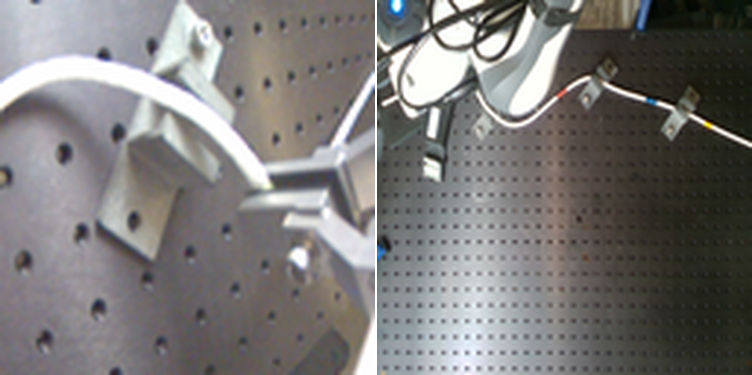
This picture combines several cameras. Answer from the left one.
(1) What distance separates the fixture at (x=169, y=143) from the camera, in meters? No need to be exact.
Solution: 0.14m.
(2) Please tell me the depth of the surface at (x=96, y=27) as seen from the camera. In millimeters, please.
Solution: 152mm.
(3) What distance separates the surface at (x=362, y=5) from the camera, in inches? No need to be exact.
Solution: 12in.
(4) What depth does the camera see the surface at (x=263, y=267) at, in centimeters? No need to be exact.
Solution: 22cm.
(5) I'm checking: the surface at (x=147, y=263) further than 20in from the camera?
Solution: No.
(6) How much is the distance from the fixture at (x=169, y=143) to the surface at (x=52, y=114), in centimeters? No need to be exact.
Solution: 5cm.
